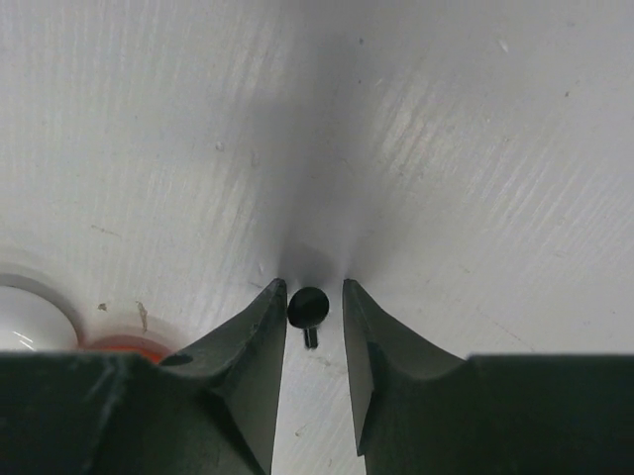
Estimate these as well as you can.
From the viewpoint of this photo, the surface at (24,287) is 0.154 metres away.
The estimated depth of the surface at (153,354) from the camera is 0.170 metres.
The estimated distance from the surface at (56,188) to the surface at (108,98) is 0.039 metres.
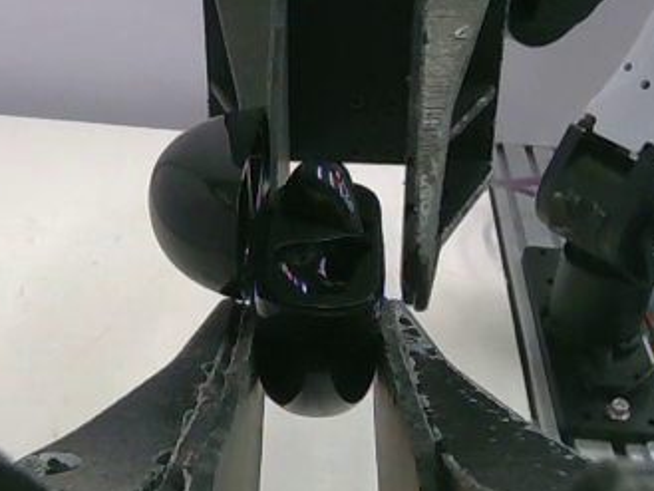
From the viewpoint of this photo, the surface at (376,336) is 0.126 metres away.
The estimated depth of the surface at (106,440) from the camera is 0.081 metres.
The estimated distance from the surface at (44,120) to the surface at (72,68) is 0.064 metres.
